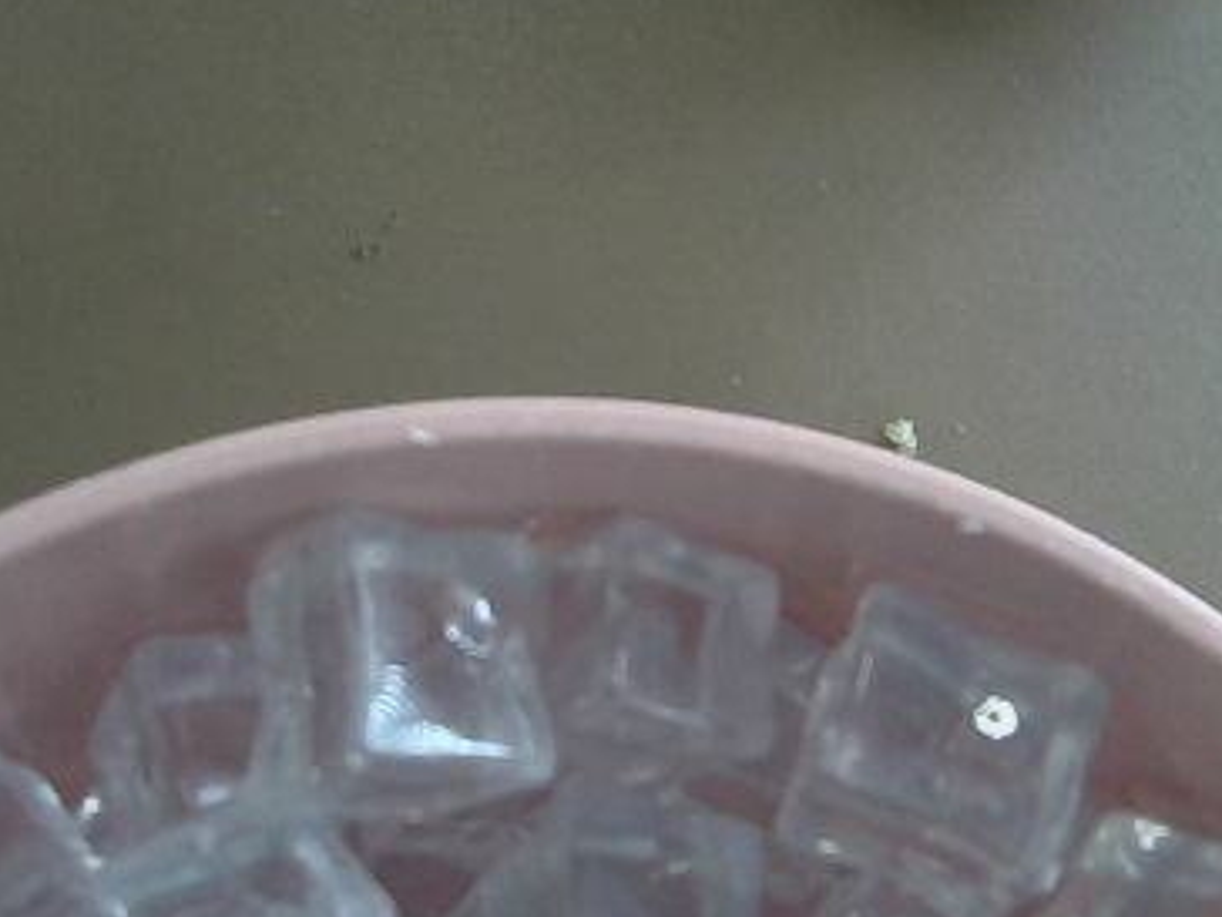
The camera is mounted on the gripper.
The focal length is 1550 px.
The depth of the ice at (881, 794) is 17 cm.
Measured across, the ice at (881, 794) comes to 3 cm.
